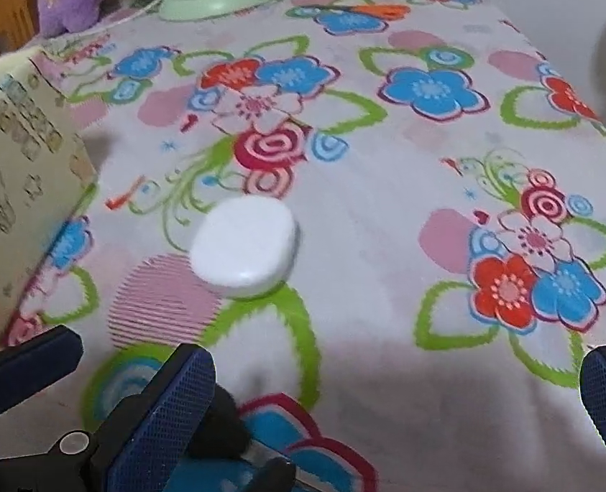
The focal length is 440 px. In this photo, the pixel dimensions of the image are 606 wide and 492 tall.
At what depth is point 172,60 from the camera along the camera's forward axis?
1.280 ft

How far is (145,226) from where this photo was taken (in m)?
0.236

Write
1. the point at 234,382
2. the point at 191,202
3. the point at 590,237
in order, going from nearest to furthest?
the point at 234,382 < the point at 590,237 < the point at 191,202

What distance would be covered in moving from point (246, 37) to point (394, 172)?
265mm

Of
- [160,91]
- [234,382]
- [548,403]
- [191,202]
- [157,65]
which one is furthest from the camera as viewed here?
[157,65]

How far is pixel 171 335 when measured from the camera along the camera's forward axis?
18.7 cm

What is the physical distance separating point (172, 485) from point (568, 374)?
0.158 meters

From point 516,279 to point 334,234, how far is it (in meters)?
0.089

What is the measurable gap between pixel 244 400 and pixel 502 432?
9.7 cm

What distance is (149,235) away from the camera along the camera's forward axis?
231 millimetres

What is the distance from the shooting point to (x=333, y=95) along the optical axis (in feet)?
1.007

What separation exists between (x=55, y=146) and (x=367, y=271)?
0.191m

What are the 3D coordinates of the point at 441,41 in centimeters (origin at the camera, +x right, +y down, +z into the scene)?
(12.3, -19.2, 36.7)

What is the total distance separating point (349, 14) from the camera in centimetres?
43.5

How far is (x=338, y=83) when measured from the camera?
32.0 centimetres

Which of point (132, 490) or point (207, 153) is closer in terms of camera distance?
point (132, 490)

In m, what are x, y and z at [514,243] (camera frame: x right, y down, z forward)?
(0.101, -0.001, 0.196)

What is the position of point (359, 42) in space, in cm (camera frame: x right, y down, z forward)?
(4.6, -18.6, 37.4)

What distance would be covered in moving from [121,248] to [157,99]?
0.164 m

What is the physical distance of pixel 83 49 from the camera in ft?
1.574

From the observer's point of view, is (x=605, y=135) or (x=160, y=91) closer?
(x=605, y=135)

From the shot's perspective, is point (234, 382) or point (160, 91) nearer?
point (234, 382)

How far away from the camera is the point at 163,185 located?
25.8 cm
